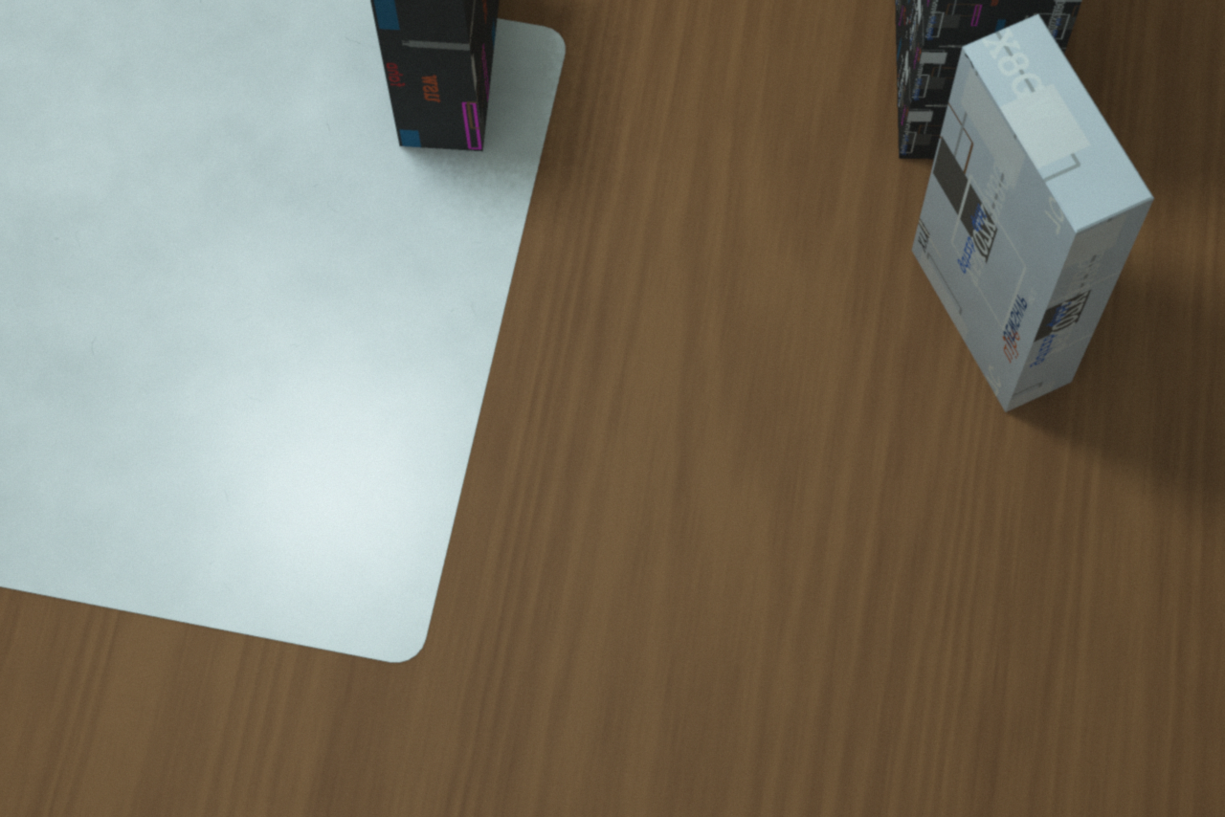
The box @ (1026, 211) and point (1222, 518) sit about 203 millimetres from each other.
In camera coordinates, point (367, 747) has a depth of 1024 millimetres.
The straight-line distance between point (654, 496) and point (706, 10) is 254 millimetres.
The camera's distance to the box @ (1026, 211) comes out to 944 millimetres.
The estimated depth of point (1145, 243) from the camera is 1109 millimetres.
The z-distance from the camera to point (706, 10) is 1158 millimetres.
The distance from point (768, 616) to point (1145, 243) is 257 millimetres.
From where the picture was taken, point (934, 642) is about 1039 millimetres away.
